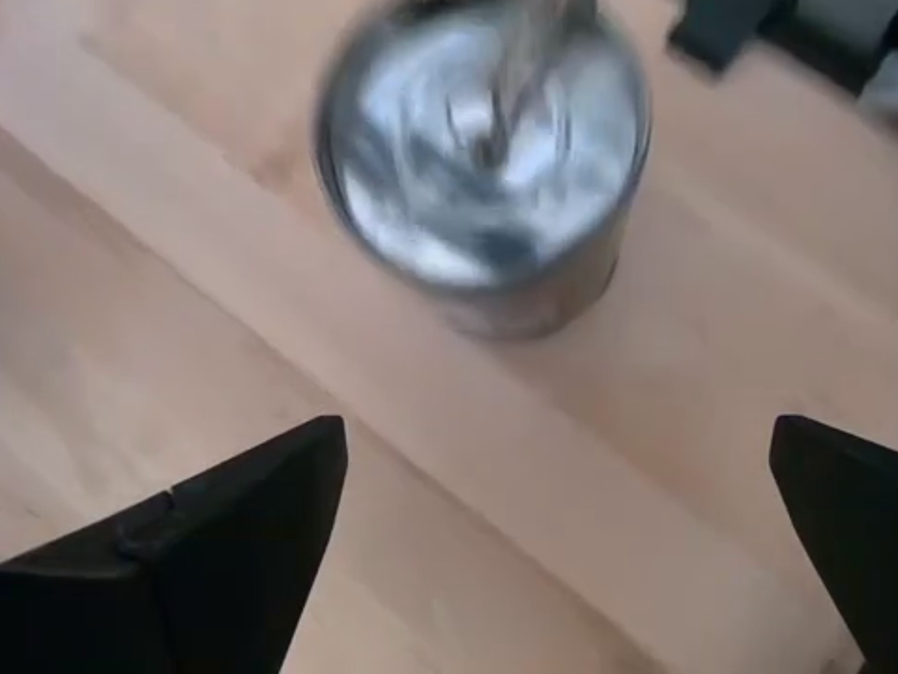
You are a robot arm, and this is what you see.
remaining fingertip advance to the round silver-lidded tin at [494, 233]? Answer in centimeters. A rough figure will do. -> 4 centimeters
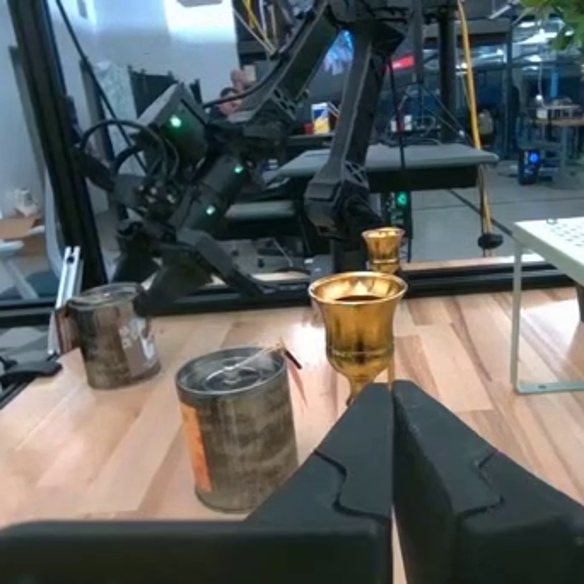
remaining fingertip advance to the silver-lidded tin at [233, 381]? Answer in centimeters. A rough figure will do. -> 22 centimeters
